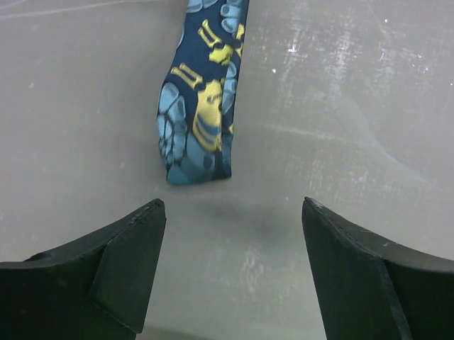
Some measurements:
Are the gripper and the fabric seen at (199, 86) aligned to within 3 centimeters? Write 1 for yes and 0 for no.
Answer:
0
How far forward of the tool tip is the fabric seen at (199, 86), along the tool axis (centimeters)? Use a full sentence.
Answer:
Along where the gripper points, the separation between its tips and the fabric seen at (199, 86) is 3.8 centimeters.
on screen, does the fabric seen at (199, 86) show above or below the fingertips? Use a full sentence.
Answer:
The fabric seen at (199, 86) appears above the fingertips in the 2D image.
